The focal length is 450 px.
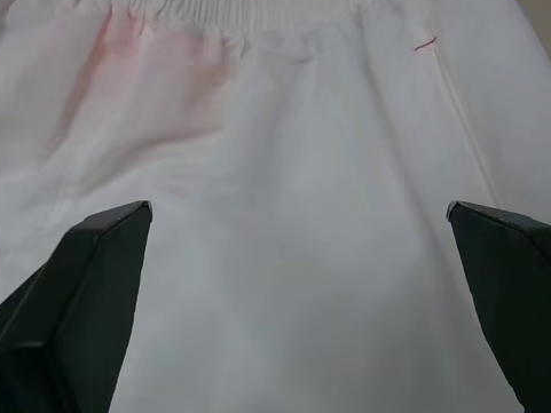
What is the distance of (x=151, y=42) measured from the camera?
23.0cm

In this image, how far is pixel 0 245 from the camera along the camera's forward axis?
187 mm

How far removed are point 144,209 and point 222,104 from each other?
0.389ft

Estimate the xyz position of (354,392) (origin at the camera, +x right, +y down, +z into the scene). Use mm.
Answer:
(23, 56, 136)

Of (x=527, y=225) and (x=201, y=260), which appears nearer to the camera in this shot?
(x=527, y=225)

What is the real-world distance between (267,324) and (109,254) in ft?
0.28

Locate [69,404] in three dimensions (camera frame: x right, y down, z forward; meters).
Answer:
(-0.030, 0.029, 0.064)

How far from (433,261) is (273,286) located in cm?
5.4

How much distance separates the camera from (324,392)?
138 millimetres

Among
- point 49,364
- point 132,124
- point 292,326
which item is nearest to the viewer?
point 49,364

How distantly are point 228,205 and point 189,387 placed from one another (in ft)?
0.22

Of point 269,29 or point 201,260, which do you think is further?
point 269,29

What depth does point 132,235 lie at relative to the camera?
0.295 ft

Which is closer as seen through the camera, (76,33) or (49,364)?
(49,364)

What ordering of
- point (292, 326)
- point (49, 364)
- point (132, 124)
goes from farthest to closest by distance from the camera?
point (132, 124), point (292, 326), point (49, 364)

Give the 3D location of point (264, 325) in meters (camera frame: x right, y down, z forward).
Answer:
(-0.004, 0.040, 0.151)

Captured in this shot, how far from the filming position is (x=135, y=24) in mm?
232

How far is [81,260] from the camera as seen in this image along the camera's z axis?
0.229 feet

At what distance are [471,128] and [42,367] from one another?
0.16 meters

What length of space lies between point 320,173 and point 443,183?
4.6 cm

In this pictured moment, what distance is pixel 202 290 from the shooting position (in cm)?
16.0

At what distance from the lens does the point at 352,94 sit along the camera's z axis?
0.19 metres

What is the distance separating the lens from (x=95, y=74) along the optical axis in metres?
0.22
